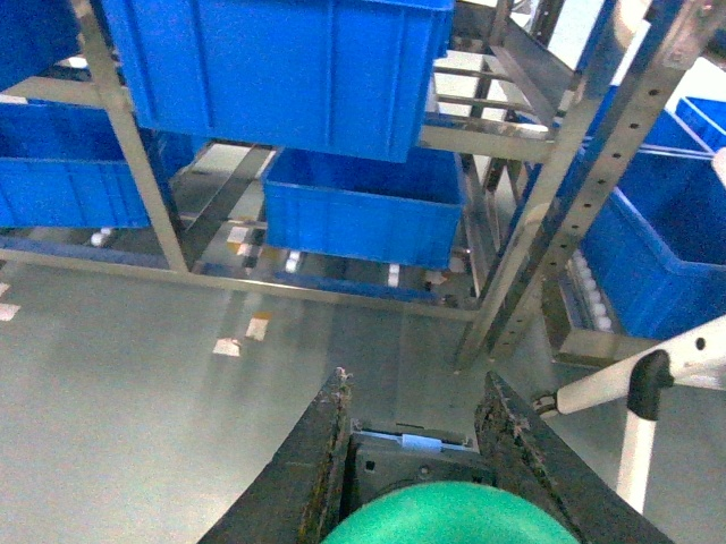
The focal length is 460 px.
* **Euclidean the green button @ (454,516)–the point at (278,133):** 50cm
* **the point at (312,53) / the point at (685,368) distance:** 66cm
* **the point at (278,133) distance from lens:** 51cm
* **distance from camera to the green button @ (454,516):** 6cm
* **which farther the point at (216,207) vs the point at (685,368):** The point at (216,207)
